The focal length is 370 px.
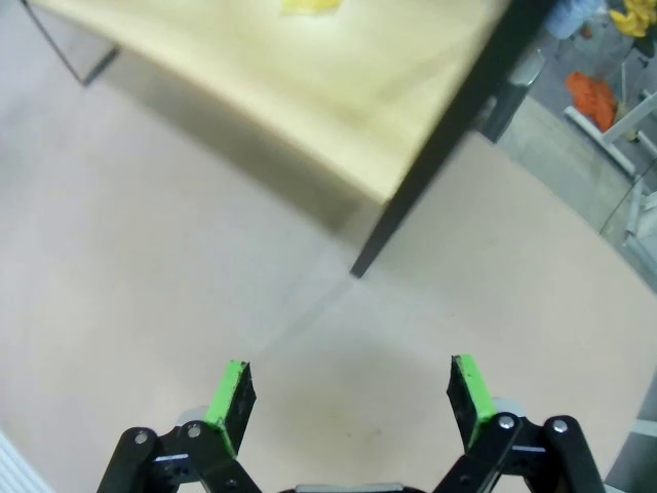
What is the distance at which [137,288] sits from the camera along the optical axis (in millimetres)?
338

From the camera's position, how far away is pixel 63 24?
438 mm

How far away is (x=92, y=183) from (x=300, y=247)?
253 mm

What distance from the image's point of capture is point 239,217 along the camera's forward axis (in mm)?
342

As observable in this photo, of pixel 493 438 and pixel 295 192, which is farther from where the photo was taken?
pixel 295 192

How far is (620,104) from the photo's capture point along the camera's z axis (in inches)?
45.81

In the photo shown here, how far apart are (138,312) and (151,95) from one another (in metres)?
0.249

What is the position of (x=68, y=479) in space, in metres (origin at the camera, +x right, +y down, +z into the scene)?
(-0.288, 0.253, 0.303)

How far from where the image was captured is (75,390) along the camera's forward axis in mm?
323

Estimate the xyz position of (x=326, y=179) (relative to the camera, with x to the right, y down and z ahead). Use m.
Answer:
(0.006, -0.073, 0.343)

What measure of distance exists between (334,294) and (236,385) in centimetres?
20.4

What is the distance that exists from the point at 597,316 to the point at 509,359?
11.0 centimetres

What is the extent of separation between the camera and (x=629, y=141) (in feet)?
3.801

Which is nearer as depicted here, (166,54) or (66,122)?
(166,54)

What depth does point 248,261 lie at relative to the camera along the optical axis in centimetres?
33.3

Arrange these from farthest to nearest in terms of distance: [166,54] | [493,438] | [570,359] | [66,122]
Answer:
[66,122]
[570,359]
[166,54]
[493,438]

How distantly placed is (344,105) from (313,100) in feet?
0.053

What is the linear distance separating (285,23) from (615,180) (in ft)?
4.823

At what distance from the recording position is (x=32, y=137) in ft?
1.287

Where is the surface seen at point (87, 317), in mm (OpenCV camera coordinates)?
(-243, 63, 337)

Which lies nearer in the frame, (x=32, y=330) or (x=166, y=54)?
(x=166, y=54)

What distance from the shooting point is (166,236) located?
0.344m

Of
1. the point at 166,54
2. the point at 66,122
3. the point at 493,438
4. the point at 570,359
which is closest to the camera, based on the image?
the point at 493,438
